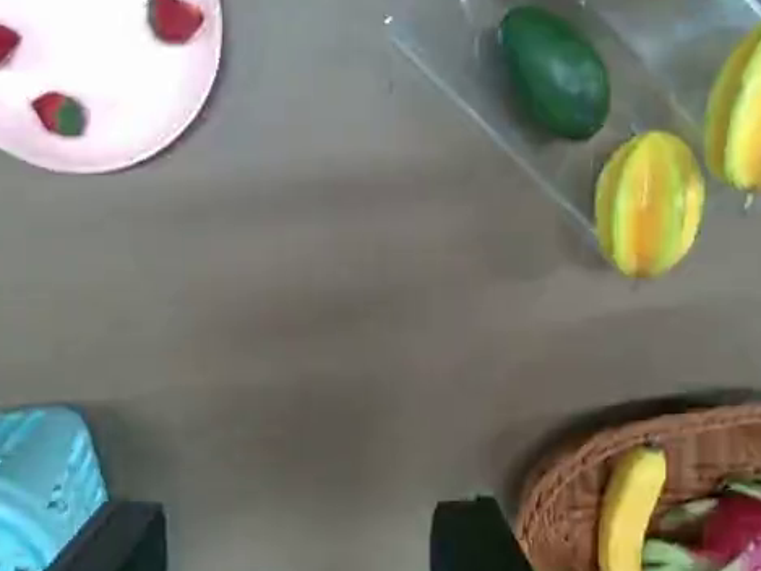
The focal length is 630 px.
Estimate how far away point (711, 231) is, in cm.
53.4
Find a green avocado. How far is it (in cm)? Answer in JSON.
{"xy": [558, 75], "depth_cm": 40.0}
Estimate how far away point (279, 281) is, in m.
0.514
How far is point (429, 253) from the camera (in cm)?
51.8
